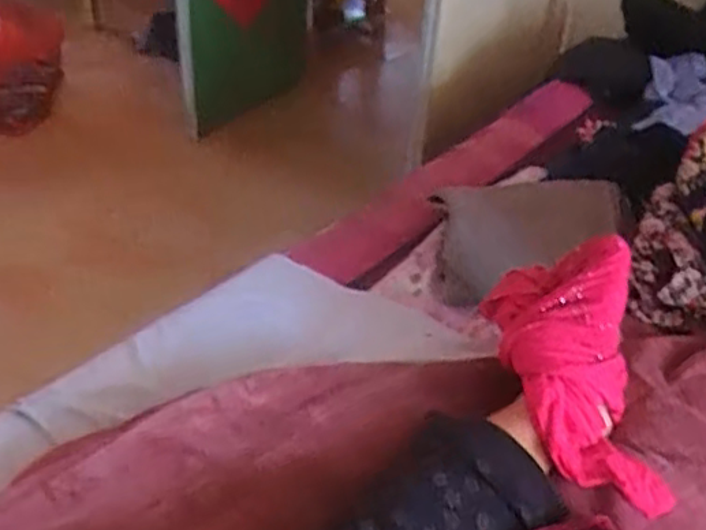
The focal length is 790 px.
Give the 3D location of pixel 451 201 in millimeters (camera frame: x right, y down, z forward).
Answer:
(134, -86, 1061)

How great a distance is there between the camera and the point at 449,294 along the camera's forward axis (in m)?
0.997

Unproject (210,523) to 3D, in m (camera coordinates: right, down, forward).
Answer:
(-0.123, 0.226, 0.701)

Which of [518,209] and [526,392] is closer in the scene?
[526,392]

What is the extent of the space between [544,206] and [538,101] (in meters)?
0.438

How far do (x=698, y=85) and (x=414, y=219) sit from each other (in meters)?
0.614

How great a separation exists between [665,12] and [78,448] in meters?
1.336

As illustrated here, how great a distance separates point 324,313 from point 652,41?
3.349 ft

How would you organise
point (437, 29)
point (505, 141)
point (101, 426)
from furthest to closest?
point (437, 29) > point (505, 141) > point (101, 426)

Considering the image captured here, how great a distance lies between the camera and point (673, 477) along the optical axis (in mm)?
749

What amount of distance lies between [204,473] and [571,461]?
0.346 meters

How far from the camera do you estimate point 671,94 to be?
4.588 ft

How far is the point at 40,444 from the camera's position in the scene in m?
0.804

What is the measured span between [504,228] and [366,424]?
37.7 cm

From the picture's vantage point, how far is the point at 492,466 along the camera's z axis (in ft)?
2.303

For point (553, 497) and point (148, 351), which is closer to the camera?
point (553, 497)

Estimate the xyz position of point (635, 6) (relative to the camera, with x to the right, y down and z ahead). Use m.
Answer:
(0.557, -0.511, 1.509)

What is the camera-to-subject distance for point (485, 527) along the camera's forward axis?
65.5 centimetres

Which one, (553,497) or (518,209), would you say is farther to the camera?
(518,209)

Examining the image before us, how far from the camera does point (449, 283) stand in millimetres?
1007

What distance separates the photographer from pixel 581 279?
78.1cm

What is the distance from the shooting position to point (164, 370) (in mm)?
882

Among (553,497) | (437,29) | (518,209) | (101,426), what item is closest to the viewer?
(553,497)
